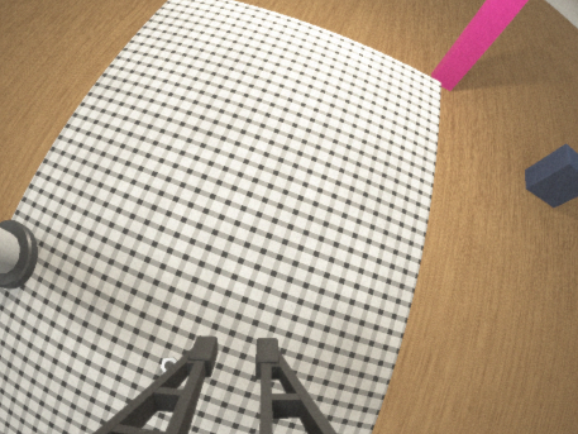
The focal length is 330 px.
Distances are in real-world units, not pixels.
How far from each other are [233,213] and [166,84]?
23.0 centimetres

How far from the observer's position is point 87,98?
41.5cm

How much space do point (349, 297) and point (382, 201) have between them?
14.3 cm

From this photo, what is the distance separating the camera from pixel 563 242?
1.343m

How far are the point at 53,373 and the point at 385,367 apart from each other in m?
0.411

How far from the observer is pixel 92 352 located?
316 mm

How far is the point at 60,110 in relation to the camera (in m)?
1.045

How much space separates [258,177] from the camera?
16.71 inches

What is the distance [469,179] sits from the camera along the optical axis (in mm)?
1305

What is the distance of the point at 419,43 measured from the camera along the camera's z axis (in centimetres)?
155.2

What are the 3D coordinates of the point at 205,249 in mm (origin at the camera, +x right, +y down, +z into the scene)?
(-99, 39, 382)

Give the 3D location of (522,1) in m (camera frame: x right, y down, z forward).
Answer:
(0.931, -0.833, 0.875)

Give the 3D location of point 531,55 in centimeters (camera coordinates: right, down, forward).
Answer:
(193.7, -126.5, 190.8)

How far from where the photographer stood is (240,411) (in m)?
0.330

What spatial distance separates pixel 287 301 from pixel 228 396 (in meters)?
0.132

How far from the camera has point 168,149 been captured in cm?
41.3

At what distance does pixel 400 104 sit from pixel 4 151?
1379mm
